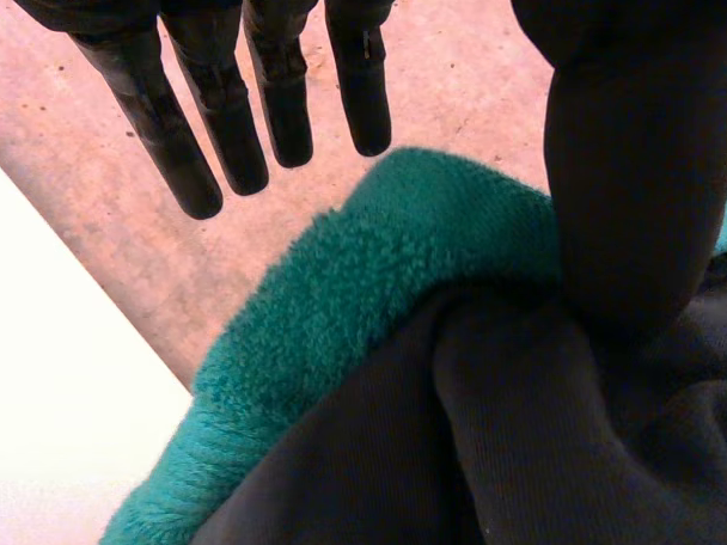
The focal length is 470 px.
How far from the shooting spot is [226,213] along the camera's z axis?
0.49 metres

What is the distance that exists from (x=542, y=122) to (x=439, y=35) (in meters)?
0.14

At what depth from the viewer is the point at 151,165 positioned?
47.9cm

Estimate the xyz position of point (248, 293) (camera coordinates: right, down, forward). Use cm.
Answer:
(-12.1, 2.2, 49.4)

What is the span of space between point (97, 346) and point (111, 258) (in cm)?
9.0

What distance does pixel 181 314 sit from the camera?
0.49m

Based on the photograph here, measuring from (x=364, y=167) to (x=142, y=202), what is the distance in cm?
23.1

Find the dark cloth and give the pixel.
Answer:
(480, 463)

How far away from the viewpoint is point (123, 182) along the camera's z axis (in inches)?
18.81

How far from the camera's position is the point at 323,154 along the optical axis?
489mm

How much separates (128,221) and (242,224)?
0.381 ft

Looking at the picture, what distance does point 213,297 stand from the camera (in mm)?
489

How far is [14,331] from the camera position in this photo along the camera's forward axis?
44.9 centimetres

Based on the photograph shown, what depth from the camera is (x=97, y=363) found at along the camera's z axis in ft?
1.50

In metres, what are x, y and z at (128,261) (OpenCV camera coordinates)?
(-0.243, -0.012, 0.482)
